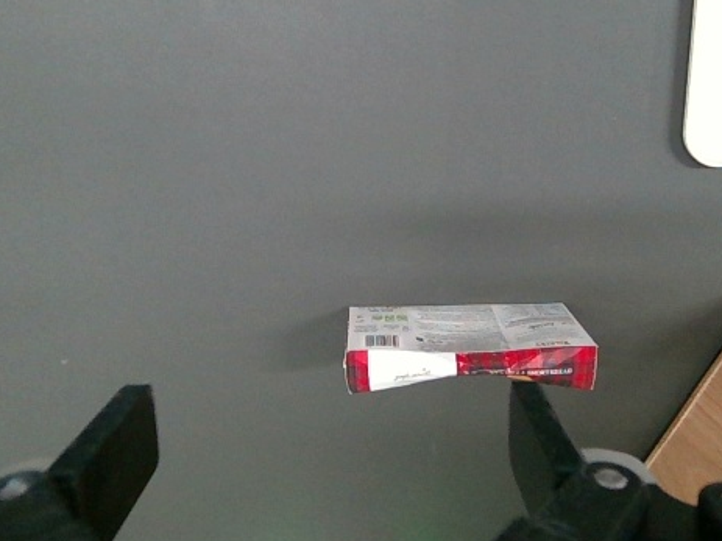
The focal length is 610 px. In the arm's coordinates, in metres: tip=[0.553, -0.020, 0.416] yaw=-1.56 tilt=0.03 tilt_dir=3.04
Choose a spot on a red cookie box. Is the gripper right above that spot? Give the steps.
Red cookie box: at (471, 350)
Where the gripper would land: (358, 166)
Error right in the picture: about 0.094 m
Error up in the picture: about -0.146 m
Picture right, in the arm's axes = (cos(yaw), sin(yaw)) = (cos(-1.56), sin(-1.56)) = (0.011, -1.000)
Picture up, in the arm's axes = (-sin(yaw), cos(yaw)) = (1.000, 0.011)
Move = error right * picture right + error up * picture up = 0.094 * (0.011, -1.000) + (-0.146) * (1.000, 0.011) = (-0.145, -0.096) m
Goal = tip + move = (0.553, -0.020) + (-0.145, -0.096) = (0.408, -0.116) m
Length of the move = sqrt((-0.145)^2 + (-0.096)^2) = 0.174 m
Lined up (within 0.02 m)? 0.174 >= 0.02, so no
